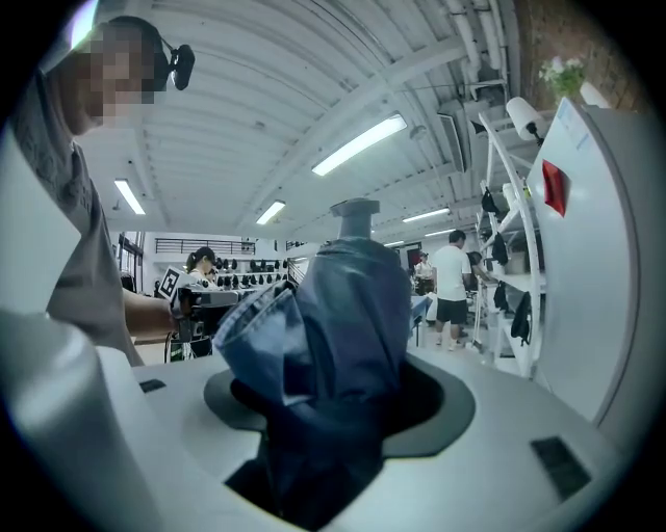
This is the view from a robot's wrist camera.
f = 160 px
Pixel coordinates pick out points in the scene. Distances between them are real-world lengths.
[request] Could you work out the distance between the point at (460, 260) and the point at (450, 159)?
[reply] 177 centimetres.
[request] How far from the camera would you say the point at (274, 166) is?
[reply] 212 centimetres.
[request] Estimate how far from the lens the point at (460, 260) is.
[reply] 168 centimetres.
[request] Looking at this photo, what's the depth of the point at (450, 159)?
[reply] 197 centimetres.
[request] the point at (314, 128) vs the point at (461, 180), which is further away
[reply] The point at (461, 180).
[request] What's the z-distance of the point at (450, 251) from the camera?
[reply] 179 centimetres.
